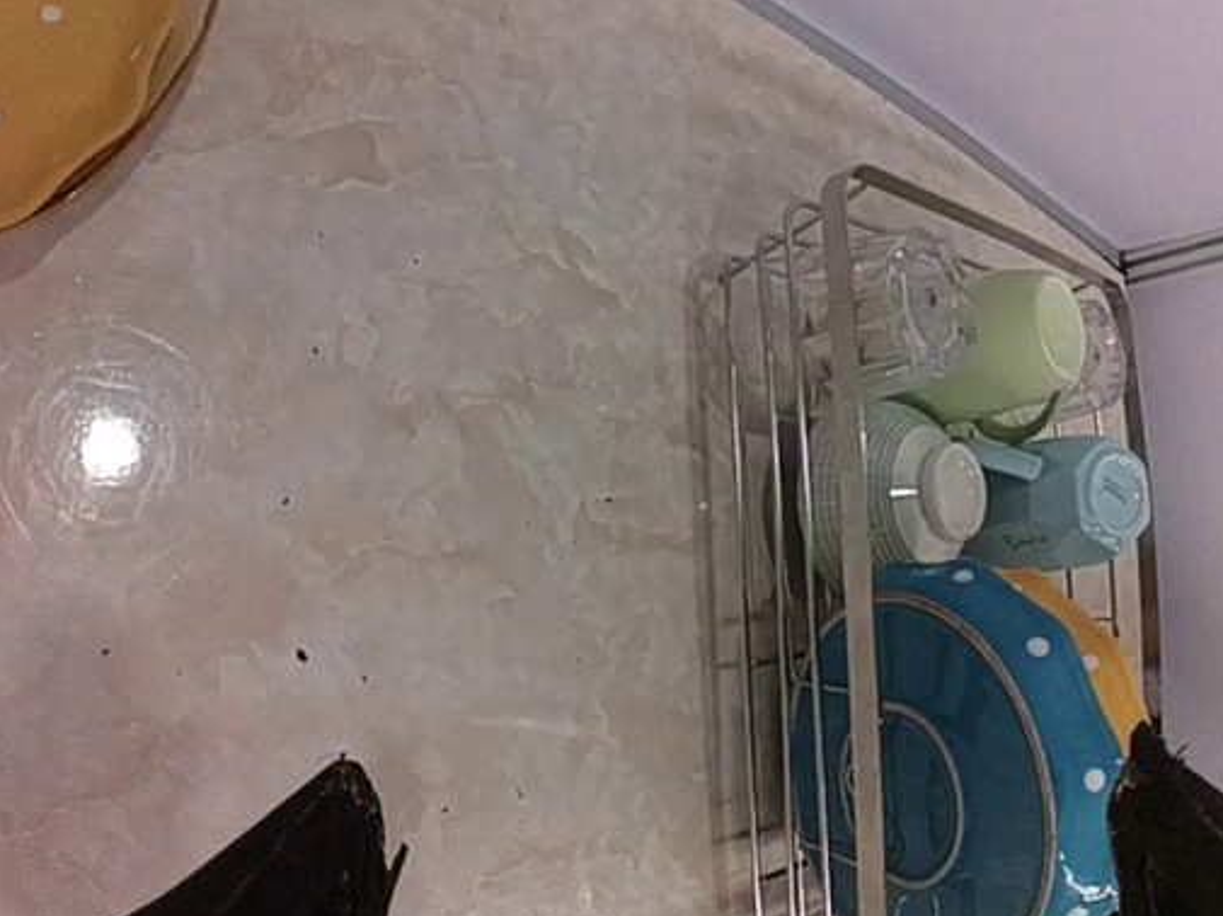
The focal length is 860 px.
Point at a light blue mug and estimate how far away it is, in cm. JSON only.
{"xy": [1066, 495], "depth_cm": 42.1}
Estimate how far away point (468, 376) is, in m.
0.33
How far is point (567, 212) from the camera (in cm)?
38.2
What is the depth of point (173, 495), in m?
0.25
